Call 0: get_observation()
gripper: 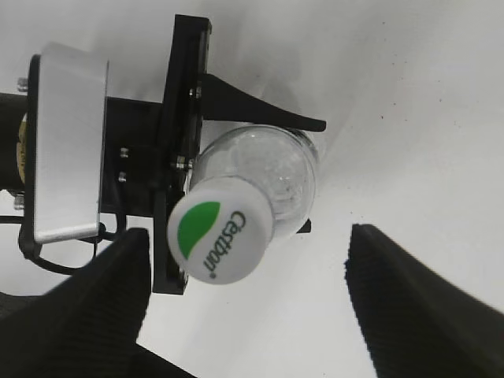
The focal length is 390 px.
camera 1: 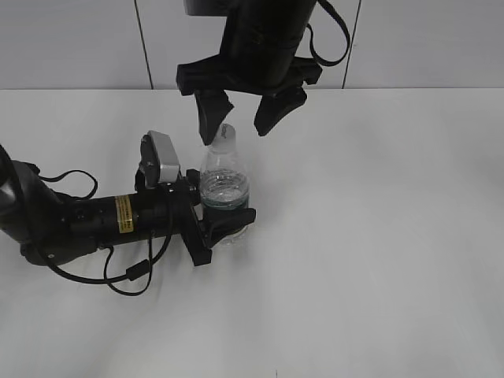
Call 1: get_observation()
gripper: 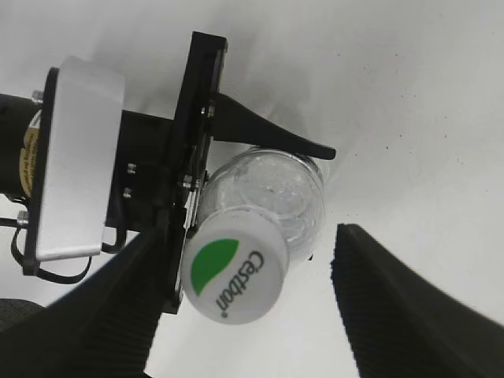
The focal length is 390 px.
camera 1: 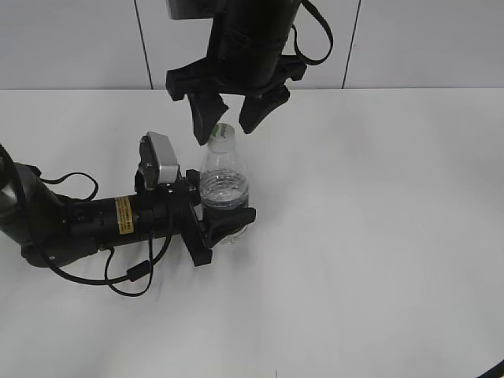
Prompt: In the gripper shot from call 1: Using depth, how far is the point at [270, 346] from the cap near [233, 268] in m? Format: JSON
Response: {"result_m": 0.222}

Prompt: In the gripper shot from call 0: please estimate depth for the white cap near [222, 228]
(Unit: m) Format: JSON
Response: {"result_m": 0.116}

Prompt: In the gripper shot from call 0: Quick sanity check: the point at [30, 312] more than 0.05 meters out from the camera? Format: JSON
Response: {"result": true}

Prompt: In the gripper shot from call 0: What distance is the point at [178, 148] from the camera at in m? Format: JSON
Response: {"result_m": 0.209}

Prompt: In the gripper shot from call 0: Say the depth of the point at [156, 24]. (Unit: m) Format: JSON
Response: {"result_m": 0.286}

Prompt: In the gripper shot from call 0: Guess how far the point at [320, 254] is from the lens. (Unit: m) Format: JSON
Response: {"result_m": 0.292}

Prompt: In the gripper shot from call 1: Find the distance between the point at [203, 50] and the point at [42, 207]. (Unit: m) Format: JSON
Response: {"result_m": 0.117}

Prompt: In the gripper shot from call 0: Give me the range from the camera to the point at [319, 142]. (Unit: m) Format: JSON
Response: {"result_m": 0.277}

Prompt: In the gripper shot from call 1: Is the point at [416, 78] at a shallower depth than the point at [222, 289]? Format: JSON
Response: {"result": false}

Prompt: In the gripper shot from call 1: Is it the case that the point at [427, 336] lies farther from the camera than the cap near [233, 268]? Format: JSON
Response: {"result": false}

